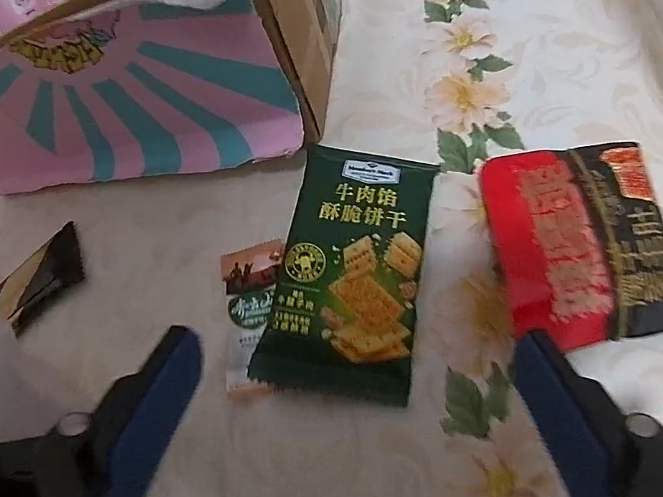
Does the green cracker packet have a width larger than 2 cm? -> Yes.
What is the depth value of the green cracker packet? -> Approx. 14.0 cm.
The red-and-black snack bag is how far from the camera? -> Approx. 12.5 cm.
